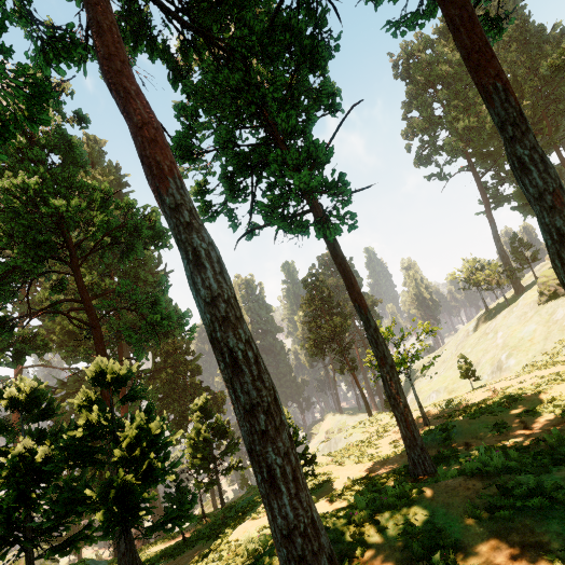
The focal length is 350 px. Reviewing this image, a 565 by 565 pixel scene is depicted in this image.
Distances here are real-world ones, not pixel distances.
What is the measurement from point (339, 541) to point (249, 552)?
7.80 feet

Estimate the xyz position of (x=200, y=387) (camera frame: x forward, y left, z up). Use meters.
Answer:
(43.45, 10.31, -13.43)

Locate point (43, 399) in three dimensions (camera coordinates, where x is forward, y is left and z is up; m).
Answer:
(14.15, 9.52, -4.75)

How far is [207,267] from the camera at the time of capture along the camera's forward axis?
223 inches

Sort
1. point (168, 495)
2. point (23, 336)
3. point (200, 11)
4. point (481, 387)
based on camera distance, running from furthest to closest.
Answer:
point (481, 387), point (23, 336), point (168, 495), point (200, 11)

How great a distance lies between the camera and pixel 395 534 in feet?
20.2

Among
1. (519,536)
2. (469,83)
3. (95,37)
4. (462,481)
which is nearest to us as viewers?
(519,536)

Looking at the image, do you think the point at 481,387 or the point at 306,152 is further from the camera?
the point at 481,387

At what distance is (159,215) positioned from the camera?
22720 millimetres

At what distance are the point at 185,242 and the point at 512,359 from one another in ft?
124

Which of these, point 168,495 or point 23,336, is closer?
point 168,495

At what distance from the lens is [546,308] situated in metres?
36.0

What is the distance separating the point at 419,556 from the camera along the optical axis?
5.37 meters

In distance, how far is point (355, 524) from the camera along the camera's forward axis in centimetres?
687

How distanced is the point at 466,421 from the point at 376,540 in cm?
934

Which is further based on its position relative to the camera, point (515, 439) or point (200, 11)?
point (200, 11)

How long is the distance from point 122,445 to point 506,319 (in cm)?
4927

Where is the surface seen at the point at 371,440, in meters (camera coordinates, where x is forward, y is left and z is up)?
(25.78, -6.97, -12.39)

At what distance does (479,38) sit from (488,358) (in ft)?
127

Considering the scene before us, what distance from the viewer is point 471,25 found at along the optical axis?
7812mm

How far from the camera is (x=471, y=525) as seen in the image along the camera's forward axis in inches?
218

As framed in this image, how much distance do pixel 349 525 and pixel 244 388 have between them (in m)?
4.44

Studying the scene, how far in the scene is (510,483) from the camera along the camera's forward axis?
5933 mm
